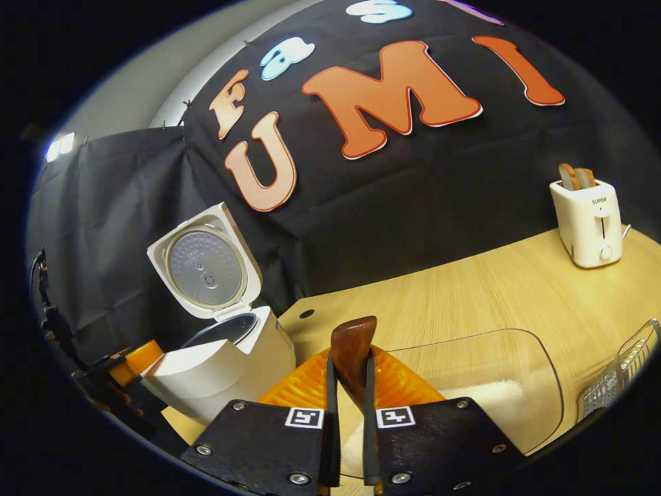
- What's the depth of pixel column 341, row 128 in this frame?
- 51 centimeters
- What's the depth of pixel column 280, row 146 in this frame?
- 62 centimeters
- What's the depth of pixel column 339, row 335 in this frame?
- 11 centimeters
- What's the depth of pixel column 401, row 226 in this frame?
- 58 centimeters
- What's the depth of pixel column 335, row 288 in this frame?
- 80 centimeters
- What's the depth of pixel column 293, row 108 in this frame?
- 54 centimeters
